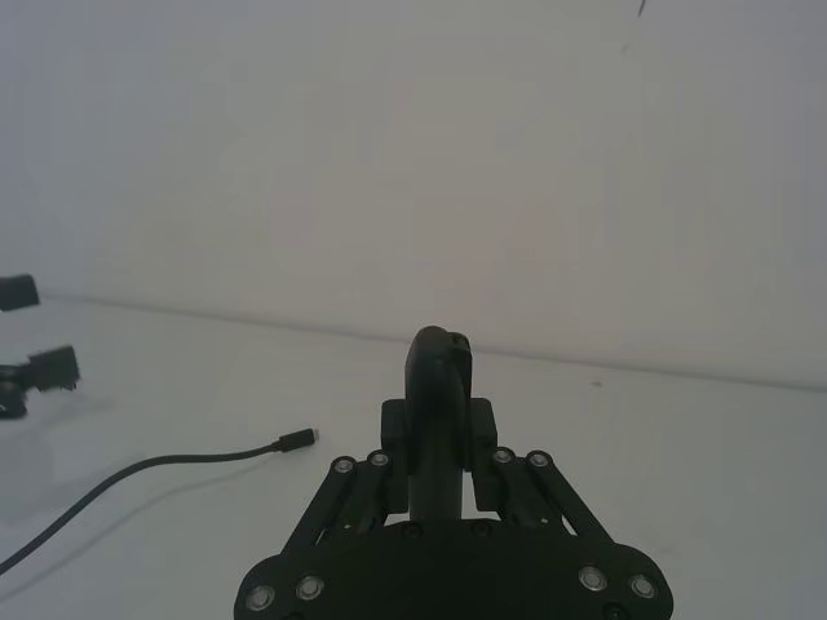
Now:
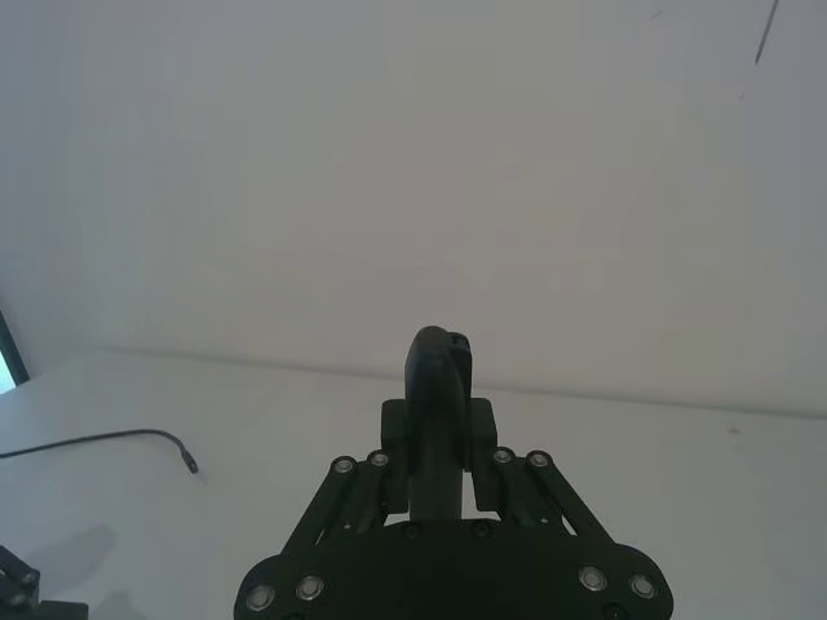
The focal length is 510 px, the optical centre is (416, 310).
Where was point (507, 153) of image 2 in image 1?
[398, 86]
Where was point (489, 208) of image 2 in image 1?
[379, 145]
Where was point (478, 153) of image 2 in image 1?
[369, 84]
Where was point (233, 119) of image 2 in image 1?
[97, 18]
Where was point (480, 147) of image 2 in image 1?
[370, 78]
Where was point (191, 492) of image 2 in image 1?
[26, 433]
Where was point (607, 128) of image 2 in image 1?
[499, 68]
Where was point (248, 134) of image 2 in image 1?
[116, 39]
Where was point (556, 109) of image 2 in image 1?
[449, 42]
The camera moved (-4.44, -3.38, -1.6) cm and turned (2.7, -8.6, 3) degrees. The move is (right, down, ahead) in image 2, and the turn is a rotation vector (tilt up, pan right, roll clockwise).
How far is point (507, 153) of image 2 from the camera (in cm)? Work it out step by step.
Match in image 1: (398, 86)
Lens distortion: small
With the camera's turn undone = (398, 86) rotated by (-2.7, 8.6, -3) degrees = (463, 112)
Parallax in x = 463 - 507 = -44 px
Pixels from centre = 463 - 416 = 47 px
Depth = (focal length * move right - pixels from centre * move ahead) / parallax = (510 * (-4.44) - 47 * (-1.6)) / (-44) = (-2264.4 - (-75.2)) / (-44) = -2189.2 / (-44) = 49.8 cm
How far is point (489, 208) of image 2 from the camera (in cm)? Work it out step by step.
Match in image 1: (379, 145)
Lens distortion: small
With the camera's turn undone = (379, 145) rotated by (-2.7, 8.6, -3) degrees = (448, 171)
Parallax in x = 448 - 489 = -41 px
Pixels from centre = 448 - 416 = 32 px
Depth = (focal length * move right - pixels from centre * move ahead) / parallax = (510 * (-4.44) - 32 * (-1.6)) / (-41) = (-2264.4 - (-51.2)) / (-41) = -2213.2 / (-41) = 54.0 cm
